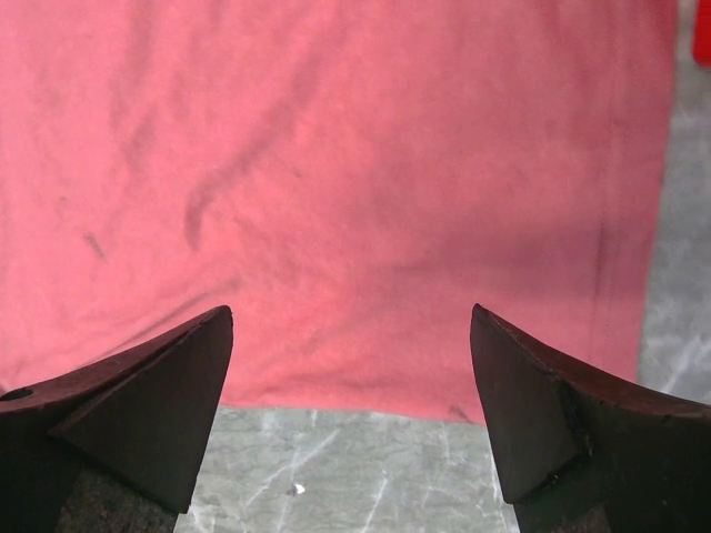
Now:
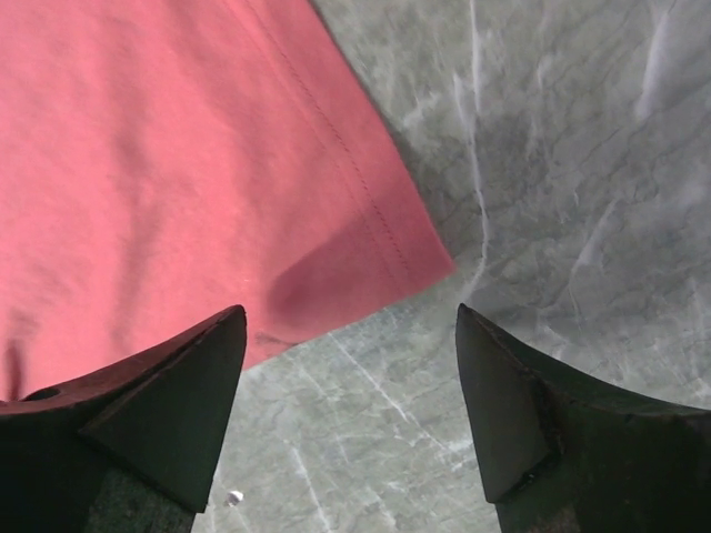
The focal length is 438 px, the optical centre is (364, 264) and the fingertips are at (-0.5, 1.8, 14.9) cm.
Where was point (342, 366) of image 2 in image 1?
[479, 446]
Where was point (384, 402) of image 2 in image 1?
[489, 482]
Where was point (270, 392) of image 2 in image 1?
[403, 436]
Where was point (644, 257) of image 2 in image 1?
out of view
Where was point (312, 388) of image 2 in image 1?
[441, 448]
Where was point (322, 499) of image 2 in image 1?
[376, 521]
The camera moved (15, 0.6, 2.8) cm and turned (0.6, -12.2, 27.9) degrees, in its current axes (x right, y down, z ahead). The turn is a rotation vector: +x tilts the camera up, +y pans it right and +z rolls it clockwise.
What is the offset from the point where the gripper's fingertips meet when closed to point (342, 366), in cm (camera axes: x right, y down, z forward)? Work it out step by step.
Same point in image 1: (479, 446)
Lens distortion: small
Without the rotation = (479, 446) rotated by (-0.6, 12.2, -27.9) degrees = (668, 364)
Parallax in x = 668 - 342 = 326 px
Pixels from centre = 668 - 364 = 304 px
Depth = (focal length · move right - pixels from centre · move ahead) / parallax = (438 · 15 - 304 · 2.8) / 326 = (6570 - 851.2) / 326 = 5718.8 / 326 = 17.5 cm
Right of the camera = (x - centre x) · depth / focal length = (342 - 364) · 17.5 / 438 = -0.9 cm
Down from the camera = (y - centre y) · depth / focal length = (366 - 264) · 17.5 / 438 = 4.1 cm
Offset = (right, down, depth) - fingertips = (-0.9, 4.1, 17.5) - (-0.5, 1.8, 14.9) = (-0.4, 2.3, 2.6) cm
Between the fingers? no
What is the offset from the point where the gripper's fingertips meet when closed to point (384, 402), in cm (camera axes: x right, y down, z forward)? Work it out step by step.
Same point in image 1: (489, 482)
Lens distortion: small
Without the rotation = (489, 482) rotated by (-0.6, 12.2, -27.9) degrees = (700, 395)
Parallax in x = 700 - 384 = 316 px
Pixels from centre = 700 - 364 = 336 px
Depth = (focal length · move right - pixels from centre · move ahead) / parallax = (438 · 15 - 336 · 2.8) / 316 = (6570 - 940.8) / 316 = 5629.2 / 316 = 17.8 cm
Right of the camera = (x - centre x) · depth / focal length = (384 - 364) · 17.8 / 438 = 0.8 cm
Down from the camera = (y - centre y) · depth / focal length = (402 - 264) · 17.8 / 438 = 5.6 cm
Offset = (right, down, depth) - fingertips = (0.8, 5.6, 17.8) - (-0.5, 1.8, 14.9) = (1.3, 3.8, 2.9) cm
Between the fingers? no
